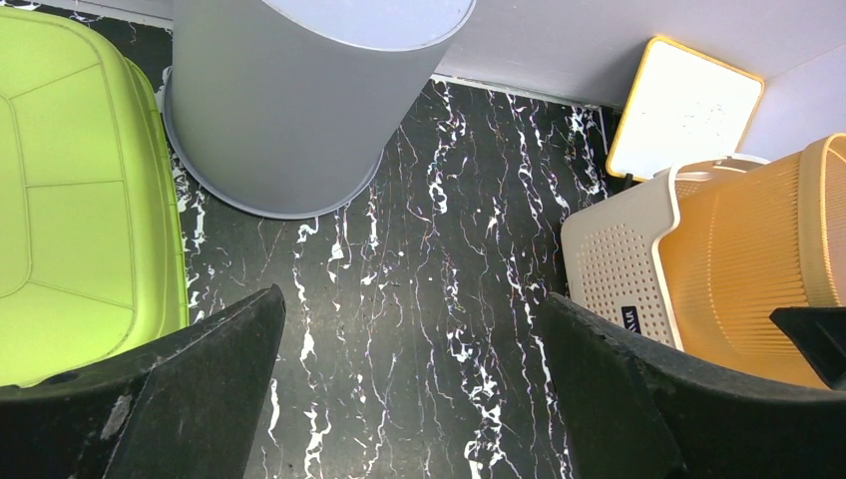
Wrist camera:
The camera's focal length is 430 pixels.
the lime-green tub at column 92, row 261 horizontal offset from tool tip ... left 0.247 metres
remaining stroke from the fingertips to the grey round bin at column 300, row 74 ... 0.172 metres
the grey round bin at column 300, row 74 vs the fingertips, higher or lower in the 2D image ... higher
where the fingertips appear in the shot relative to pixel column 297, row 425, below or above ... above
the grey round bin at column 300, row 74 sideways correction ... left 0.071 metres
